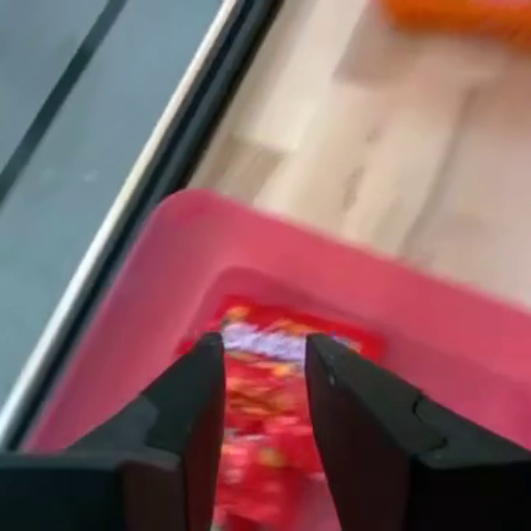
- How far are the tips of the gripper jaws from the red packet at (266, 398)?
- Approx. 4.3 inches
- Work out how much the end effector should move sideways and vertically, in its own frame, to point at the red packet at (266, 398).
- Right: 0.3 inches, down: 2.8 inches
